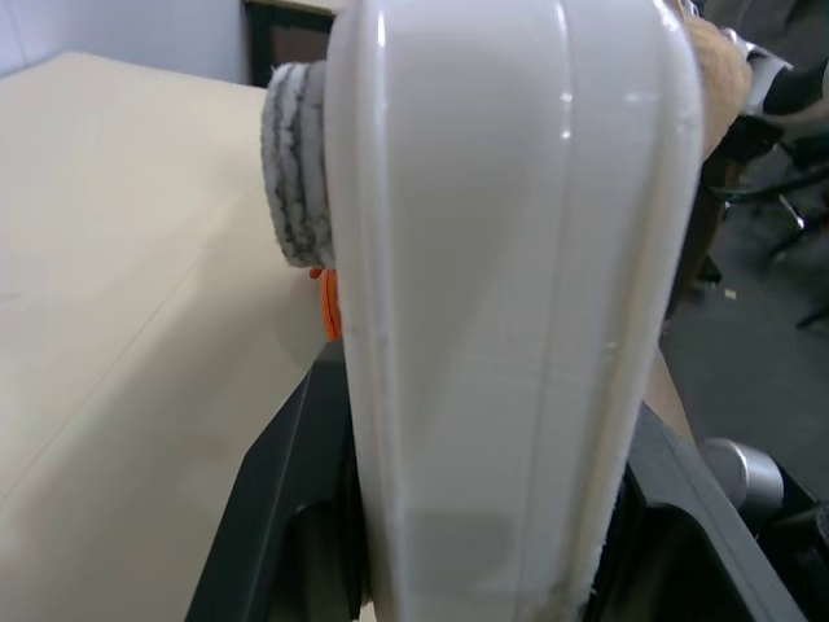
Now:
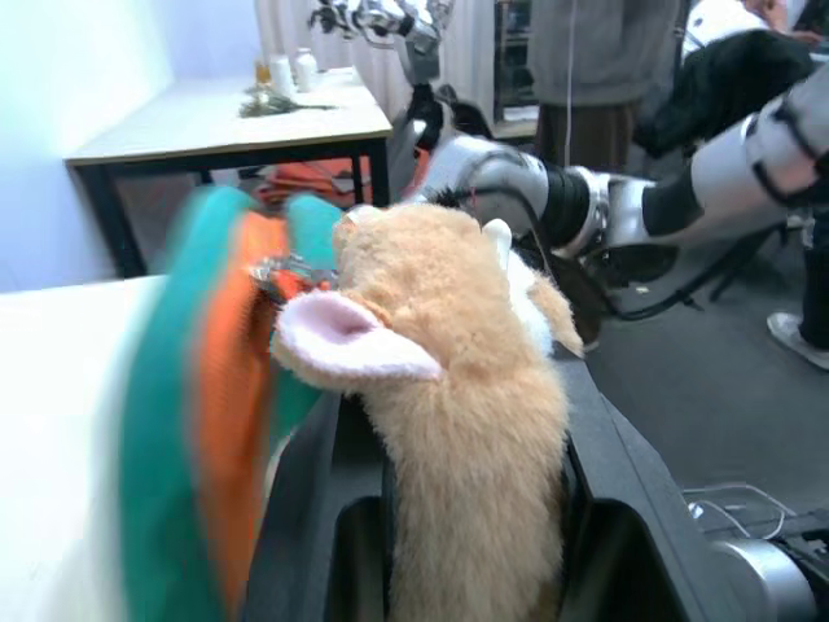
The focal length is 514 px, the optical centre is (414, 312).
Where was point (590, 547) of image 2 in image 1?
on the gripper
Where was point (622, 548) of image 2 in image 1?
on the gripper
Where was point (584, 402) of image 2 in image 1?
on the gripper
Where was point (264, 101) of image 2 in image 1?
out of view
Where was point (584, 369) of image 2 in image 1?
on the gripper
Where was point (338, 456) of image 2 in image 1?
on the gripper
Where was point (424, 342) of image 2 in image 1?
out of view
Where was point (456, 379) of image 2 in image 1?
out of view
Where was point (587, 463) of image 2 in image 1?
on the gripper
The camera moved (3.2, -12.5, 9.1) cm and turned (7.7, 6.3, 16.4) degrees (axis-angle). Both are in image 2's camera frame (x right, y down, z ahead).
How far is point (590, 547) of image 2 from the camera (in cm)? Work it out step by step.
In image 1: it moves with the camera, so can't triangulate
Estimated depth ≈ 6.2 cm
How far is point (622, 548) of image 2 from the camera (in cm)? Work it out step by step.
In image 1: it moves with the camera, so can't triangulate
Estimated depth ≈ 6.0 cm
